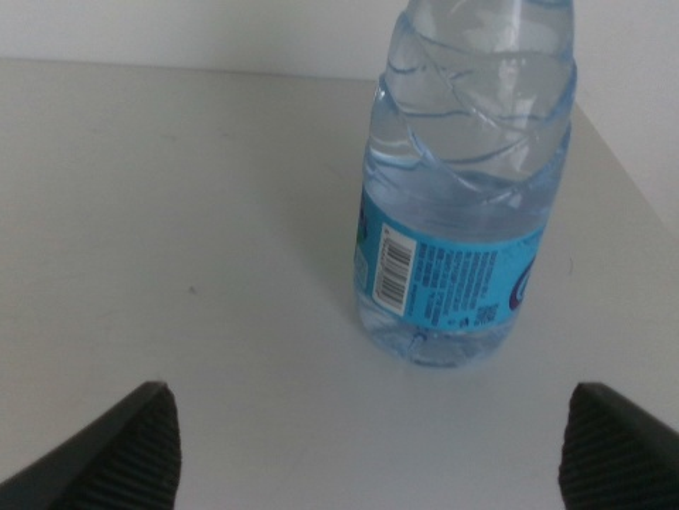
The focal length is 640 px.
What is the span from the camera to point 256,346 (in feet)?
0.817

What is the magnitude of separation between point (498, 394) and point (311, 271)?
0.320 ft

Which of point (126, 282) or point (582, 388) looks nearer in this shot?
point (582, 388)

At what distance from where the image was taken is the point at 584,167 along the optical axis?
1.268 ft

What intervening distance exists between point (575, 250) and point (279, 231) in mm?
146

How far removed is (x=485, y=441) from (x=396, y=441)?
3.1 centimetres

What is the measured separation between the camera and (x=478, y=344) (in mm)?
237

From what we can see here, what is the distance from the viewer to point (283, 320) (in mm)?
262

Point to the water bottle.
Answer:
(467, 213)

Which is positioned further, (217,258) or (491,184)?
(217,258)

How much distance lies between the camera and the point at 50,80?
0.417 metres

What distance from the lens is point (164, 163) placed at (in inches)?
13.79

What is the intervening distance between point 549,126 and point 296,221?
0.153 m

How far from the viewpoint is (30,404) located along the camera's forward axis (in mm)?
219

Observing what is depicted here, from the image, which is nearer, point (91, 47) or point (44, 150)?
point (44, 150)

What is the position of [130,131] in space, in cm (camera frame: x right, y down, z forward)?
(-12.2, -7.2, 37.5)

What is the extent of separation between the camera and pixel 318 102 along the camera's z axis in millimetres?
428

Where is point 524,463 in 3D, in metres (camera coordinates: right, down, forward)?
(0.062, 0.070, 0.217)
